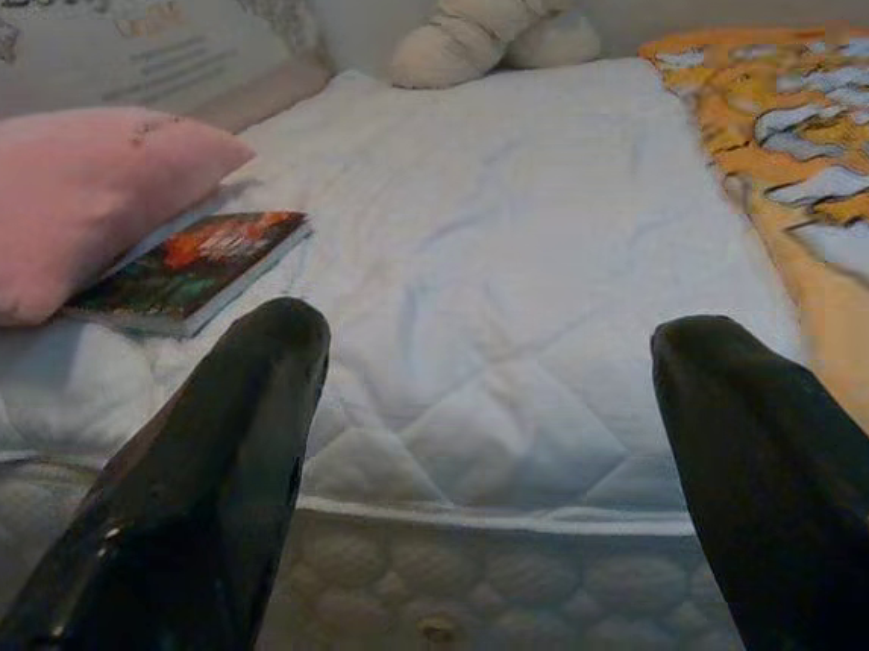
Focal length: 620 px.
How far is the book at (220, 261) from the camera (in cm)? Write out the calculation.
Real size ≈ 20.8 cm
Edge pixels: (111, 327), (302, 213)
Apparent size = √((302 - 111)² + (327 - 213)²) = 222 px
Distance from the camera = focal length × real size / apparent size = 620 × 20.8 / 222 = 58.1 cm
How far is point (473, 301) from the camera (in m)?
0.474
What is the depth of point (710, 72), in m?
1.069
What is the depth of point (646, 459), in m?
0.367
